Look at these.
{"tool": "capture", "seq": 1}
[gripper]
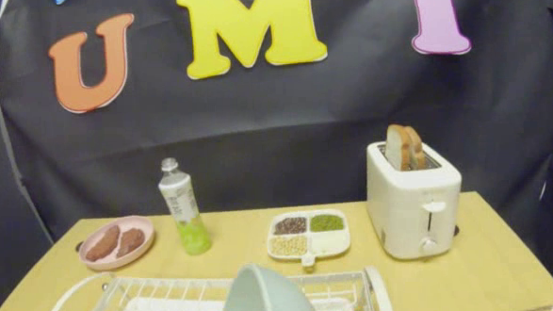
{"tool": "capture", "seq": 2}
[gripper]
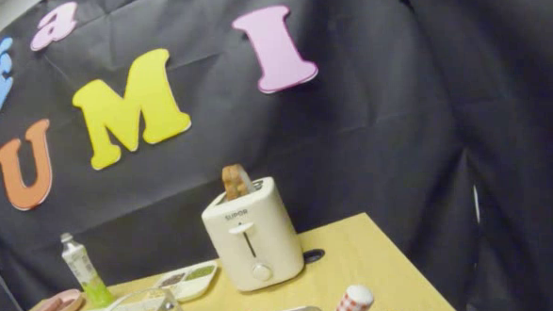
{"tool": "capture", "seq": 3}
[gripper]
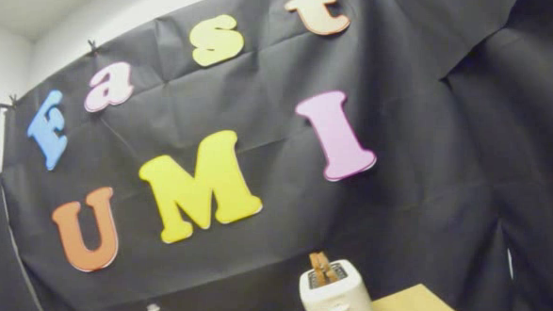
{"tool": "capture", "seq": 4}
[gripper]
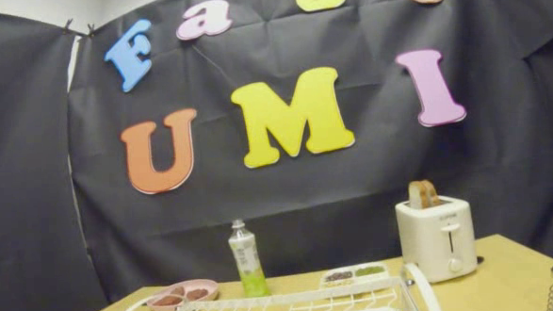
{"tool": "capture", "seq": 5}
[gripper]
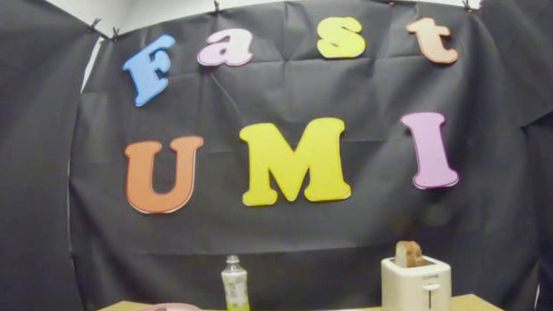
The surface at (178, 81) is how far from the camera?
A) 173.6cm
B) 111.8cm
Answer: B
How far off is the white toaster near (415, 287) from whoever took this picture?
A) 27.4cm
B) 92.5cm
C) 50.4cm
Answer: C
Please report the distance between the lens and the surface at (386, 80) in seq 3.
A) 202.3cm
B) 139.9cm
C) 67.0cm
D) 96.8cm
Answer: D
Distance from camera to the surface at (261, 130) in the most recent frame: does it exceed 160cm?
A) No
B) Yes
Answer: A
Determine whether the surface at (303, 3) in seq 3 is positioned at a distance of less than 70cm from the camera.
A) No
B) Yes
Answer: A
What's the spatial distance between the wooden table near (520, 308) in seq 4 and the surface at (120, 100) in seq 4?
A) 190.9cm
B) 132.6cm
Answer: B
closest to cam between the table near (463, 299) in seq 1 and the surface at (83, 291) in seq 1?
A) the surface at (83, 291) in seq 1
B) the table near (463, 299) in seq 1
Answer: B
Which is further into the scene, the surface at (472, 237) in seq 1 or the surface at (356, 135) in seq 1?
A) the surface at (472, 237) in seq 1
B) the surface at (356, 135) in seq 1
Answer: B
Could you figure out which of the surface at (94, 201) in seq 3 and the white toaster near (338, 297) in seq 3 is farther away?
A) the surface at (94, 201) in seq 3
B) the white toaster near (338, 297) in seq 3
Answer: A
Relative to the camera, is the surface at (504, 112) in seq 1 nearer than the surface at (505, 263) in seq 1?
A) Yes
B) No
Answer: B
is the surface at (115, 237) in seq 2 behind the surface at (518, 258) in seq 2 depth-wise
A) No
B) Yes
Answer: B
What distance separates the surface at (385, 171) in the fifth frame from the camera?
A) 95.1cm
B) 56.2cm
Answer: A
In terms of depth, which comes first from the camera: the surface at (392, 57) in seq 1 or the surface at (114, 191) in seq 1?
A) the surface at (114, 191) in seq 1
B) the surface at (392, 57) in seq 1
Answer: B
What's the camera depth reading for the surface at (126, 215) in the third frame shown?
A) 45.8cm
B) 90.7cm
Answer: B
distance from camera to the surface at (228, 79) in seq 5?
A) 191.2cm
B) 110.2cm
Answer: B
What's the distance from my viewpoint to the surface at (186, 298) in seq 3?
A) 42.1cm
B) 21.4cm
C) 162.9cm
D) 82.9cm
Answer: D
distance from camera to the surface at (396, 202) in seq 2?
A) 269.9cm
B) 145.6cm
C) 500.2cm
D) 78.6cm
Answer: D
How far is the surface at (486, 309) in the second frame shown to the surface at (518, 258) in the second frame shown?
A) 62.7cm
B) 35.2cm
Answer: B
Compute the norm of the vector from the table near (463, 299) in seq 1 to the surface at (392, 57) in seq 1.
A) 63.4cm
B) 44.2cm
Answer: A
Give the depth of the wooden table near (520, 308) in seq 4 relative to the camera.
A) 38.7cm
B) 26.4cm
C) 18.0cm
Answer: B
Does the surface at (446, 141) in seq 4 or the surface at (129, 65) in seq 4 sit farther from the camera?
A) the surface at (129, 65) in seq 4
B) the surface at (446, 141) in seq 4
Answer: A
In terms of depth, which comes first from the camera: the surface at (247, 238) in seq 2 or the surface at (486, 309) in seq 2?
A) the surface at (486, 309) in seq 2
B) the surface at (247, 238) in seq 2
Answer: B
